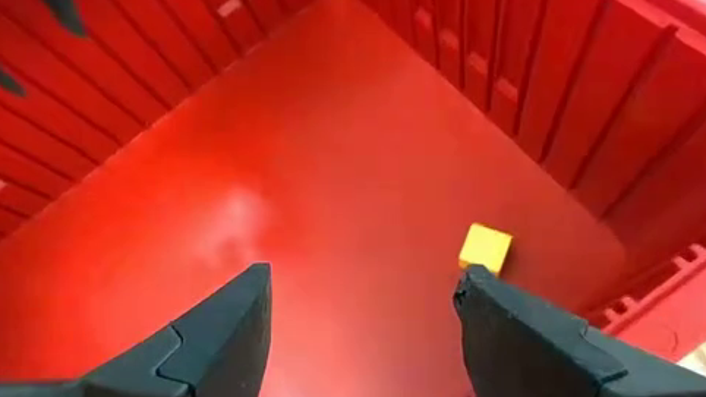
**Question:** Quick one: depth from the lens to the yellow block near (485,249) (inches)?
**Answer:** ~11.3 inches

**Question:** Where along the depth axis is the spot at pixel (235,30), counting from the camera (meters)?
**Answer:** ~0.377 meters

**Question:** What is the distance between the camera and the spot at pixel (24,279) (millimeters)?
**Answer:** ~364 millimeters

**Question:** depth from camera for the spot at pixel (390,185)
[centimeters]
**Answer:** ~33.2 centimeters

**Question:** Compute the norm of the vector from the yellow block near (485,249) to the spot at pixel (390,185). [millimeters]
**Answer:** ~80 millimeters

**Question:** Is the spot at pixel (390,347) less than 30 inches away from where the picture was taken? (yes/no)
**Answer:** yes

